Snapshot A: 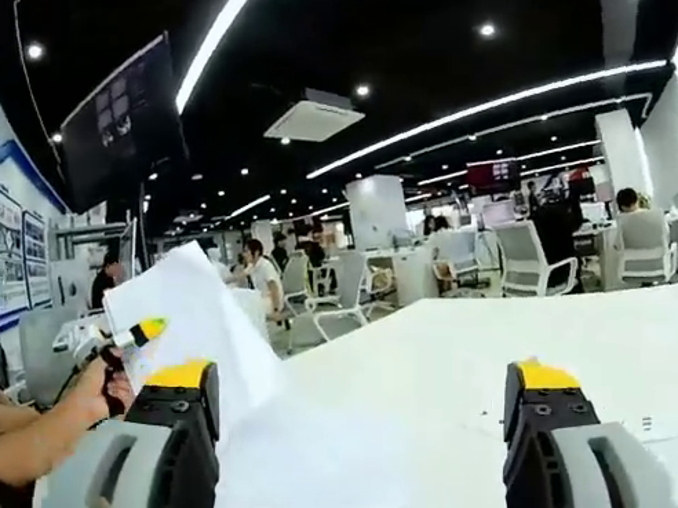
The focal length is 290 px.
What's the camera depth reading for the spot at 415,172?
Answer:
About 495 centimetres
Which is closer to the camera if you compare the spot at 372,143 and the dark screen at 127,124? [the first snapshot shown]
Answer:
The dark screen at 127,124
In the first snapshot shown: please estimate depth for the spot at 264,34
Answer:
About 197 centimetres
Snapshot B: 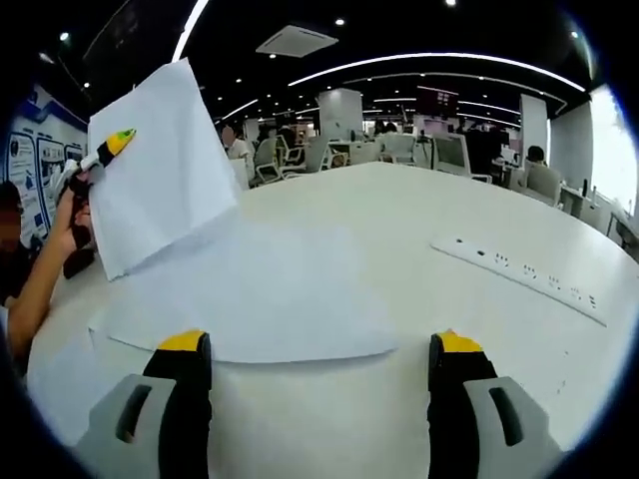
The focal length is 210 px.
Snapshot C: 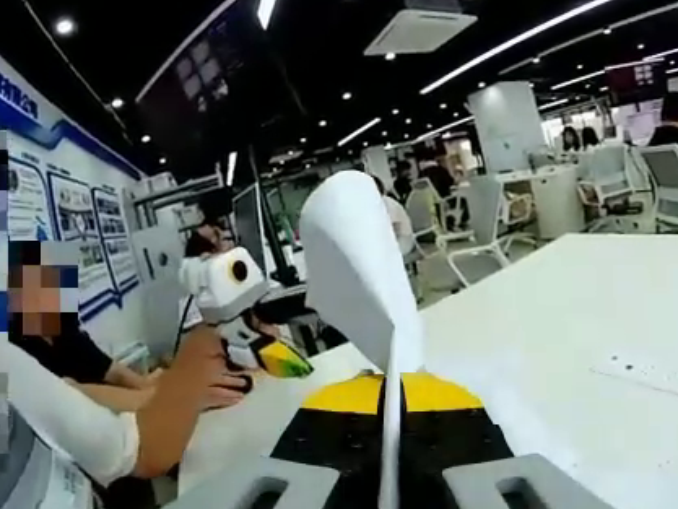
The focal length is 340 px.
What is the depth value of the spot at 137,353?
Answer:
About 161 centimetres
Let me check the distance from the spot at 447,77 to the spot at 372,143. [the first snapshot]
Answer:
About 187 centimetres
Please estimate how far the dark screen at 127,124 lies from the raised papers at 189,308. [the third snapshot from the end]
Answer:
About 57 centimetres
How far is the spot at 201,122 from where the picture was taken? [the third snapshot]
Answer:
About 86 centimetres
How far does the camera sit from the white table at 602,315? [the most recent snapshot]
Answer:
About 46 centimetres
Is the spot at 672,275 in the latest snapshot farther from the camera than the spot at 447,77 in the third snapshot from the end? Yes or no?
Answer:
No
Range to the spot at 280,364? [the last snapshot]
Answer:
About 27 centimetres
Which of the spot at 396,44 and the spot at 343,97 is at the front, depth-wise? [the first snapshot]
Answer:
The spot at 396,44
